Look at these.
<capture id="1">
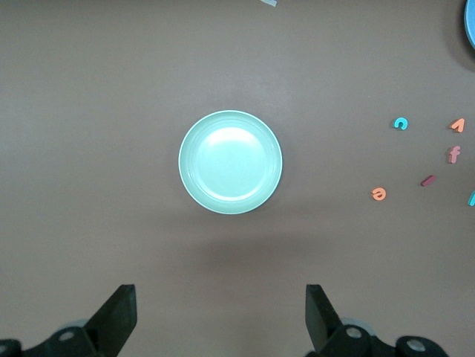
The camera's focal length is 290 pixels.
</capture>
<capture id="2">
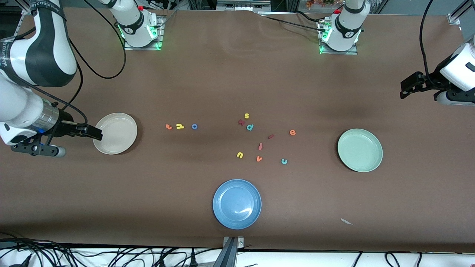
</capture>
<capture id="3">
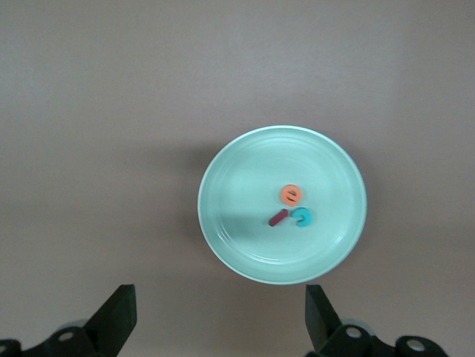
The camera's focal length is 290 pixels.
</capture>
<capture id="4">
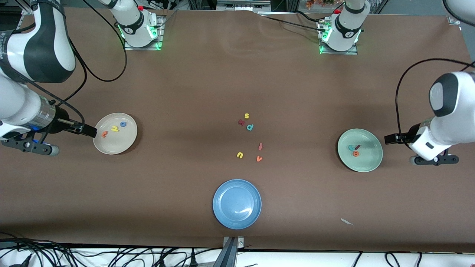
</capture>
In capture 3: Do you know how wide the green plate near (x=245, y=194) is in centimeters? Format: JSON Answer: {"estimate_cm": 19.8}
